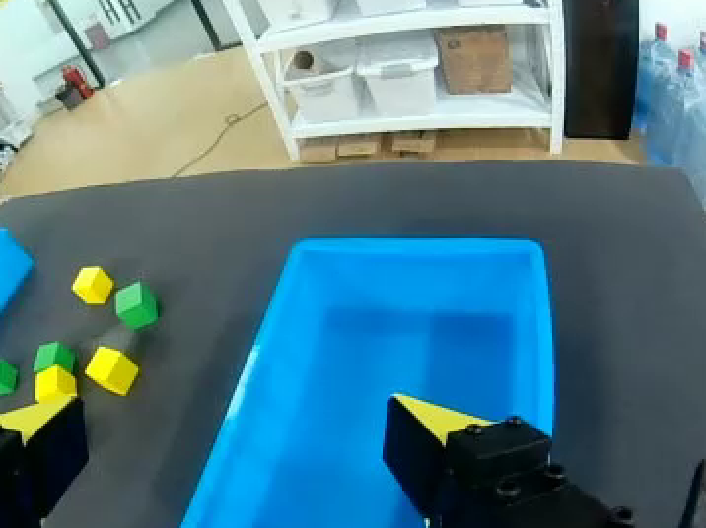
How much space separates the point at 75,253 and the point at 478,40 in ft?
4.75

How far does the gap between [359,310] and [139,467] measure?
0.22 m

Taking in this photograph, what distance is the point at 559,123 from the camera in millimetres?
1359

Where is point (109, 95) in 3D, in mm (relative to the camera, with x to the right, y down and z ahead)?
(-2250, -1653, 3261)

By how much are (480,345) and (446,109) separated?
1.38 metres

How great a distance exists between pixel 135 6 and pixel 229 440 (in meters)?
4.01

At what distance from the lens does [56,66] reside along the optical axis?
330.2 centimetres

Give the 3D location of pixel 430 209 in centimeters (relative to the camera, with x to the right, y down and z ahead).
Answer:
(7.5, -5.0, 38.8)

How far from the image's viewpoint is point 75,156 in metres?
2.53

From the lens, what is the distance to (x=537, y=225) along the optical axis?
0.35 m

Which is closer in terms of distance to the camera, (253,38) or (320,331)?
(320,331)

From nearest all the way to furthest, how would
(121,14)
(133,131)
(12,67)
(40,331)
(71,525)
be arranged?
1. (71,525)
2. (40,331)
3. (133,131)
4. (121,14)
5. (12,67)

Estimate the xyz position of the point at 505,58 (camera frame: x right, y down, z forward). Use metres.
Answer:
(0.613, -0.745, 1.357)

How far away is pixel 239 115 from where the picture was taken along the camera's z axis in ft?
7.15

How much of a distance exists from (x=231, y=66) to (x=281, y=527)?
10.281ft

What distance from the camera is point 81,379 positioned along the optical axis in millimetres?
334

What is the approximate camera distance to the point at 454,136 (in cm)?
160.0

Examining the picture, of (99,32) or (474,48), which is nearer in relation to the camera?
(474,48)

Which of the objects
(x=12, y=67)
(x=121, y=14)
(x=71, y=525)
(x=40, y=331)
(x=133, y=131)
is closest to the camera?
(x=71, y=525)

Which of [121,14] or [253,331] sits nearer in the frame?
[253,331]

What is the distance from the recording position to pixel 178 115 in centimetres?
240.4

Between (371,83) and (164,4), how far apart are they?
269.6cm

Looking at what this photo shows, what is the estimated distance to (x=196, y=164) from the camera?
1949 mm
